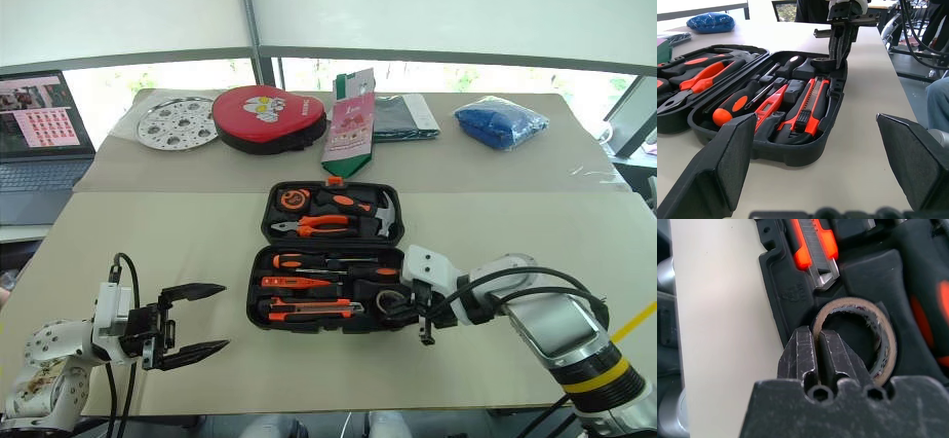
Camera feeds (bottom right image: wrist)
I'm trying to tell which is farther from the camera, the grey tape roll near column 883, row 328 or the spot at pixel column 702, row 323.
The spot at pixel column 702, row 323.

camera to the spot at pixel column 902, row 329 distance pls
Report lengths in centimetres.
9.9 centimetres.

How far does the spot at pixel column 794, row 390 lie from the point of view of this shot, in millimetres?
53 millimetres.

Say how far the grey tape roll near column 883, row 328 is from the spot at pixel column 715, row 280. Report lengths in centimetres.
13.8 centimetres.

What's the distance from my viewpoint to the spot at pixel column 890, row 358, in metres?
0.092 metres.

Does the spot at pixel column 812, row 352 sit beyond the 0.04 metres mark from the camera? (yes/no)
Yes.

